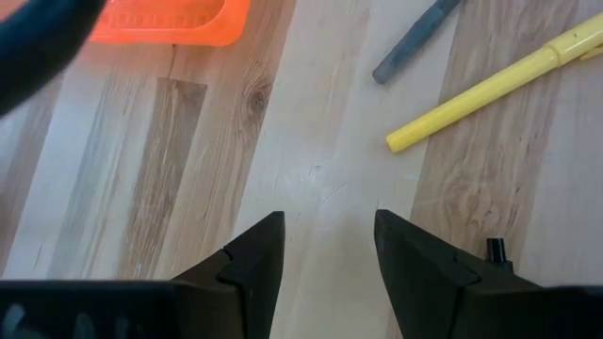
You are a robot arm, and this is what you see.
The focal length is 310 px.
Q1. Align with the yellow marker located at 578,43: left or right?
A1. Right for the yellow marker located at 578,43.

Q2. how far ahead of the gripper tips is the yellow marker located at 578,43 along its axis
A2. It's 4.1 centimetres.

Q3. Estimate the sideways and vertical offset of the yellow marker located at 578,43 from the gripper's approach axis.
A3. It's 10.5 centimetres to the right and 6.3 centimetres up.

